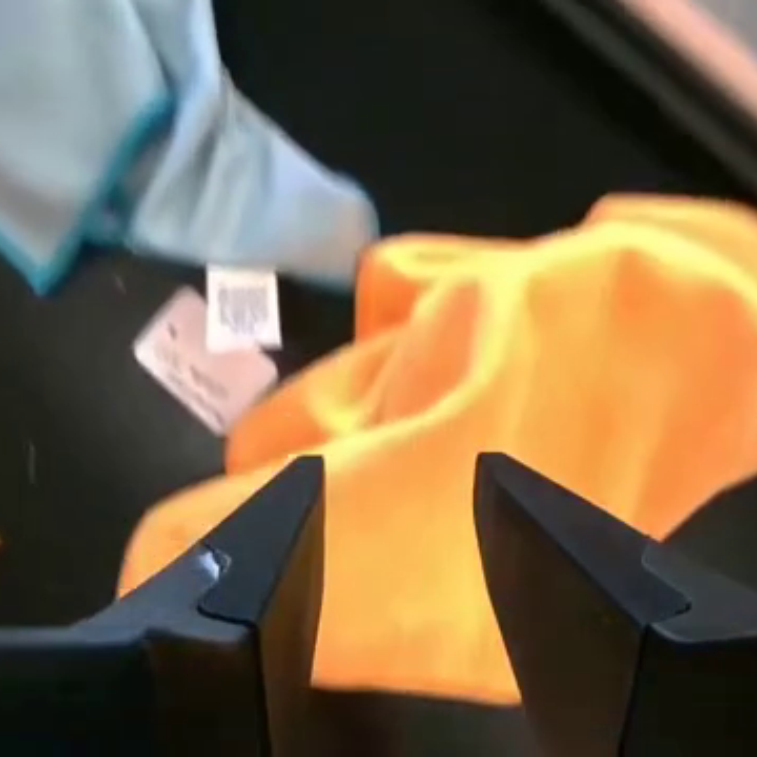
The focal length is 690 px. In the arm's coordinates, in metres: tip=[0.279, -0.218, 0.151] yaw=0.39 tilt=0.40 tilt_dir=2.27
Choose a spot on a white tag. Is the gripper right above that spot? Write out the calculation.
White tag: at (217, 333)
Where the gripper would land: (430, 444)
Gap right in the picture: about -0.073 m
Gap up in the picture: about 0.035 m
Picture right, in the arm's axes = (cos(yaw), sin(yaw)) = (cos(0.39), sin(0.39)) = (0.925, 0.380)
Picture up, in the arm's axes = (-sin(yaw), cos(yaw)) = (-0.380, 0.925)
Move = gap right * picture right + gap up * picture up = -0.073 * (0.925, 0.380) + 0.035 * (-0.380, 0.925) = (-0.081, 0.005) m
Target = tip + move = (0.279, -0.218) + (-0.081, 0.005) = (0.198, -0.213) m
Length of the move = sqrt((-0.081)^2 + 0.005^2) = 0.081 m
Lined up (within 0.02 m)? 0.081 >= 0.02, so no
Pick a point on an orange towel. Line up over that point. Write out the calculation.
Orange towel: at (526, 421)
Where the gripper would land: (430, 444)
Gap right in the picture: about 0.029 m
Gap up in the picture: about 0.007 m
Picture right, in the arm's axes = (cos(yaw), sin(yaw)) = (cos(0.39), sin(0.39)) = (0.925, 0.380)
Picture up, in the arm's axes = (-sin(yaw), cos(yaw)) = (-0.380, 0.925)
Move = gap right * picture right + gap up * picture up = 0.029 * (0.925, 0.380) + 0.007 * (-0.380, 0.925) = (0.024, 0.017) m
Target = tip + move = (0.279, -0.218) + (0.024, 0.017) = (0.303, -0.201) m
Length of the move = sqrt(0.024^2 + 0.017^2) = 0.029 m
Lined up already (within 0.02 m)? 0.029 >= 0.02, so no
